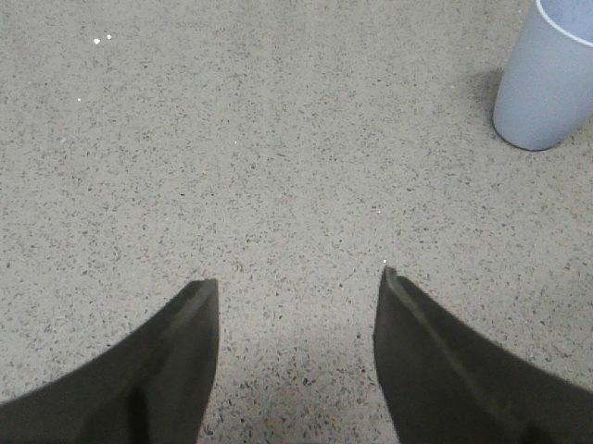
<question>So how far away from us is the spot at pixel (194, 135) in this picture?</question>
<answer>35.6 cm</answer>
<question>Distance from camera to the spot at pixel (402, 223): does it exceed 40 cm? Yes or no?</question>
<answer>No</answer>
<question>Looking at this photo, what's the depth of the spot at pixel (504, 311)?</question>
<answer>28.4 cm</answer>
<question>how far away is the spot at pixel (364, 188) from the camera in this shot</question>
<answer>33.3 cm</answer>
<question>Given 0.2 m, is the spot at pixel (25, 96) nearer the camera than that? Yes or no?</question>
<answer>No</answer>
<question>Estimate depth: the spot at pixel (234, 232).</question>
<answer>30.8 cm</answer>
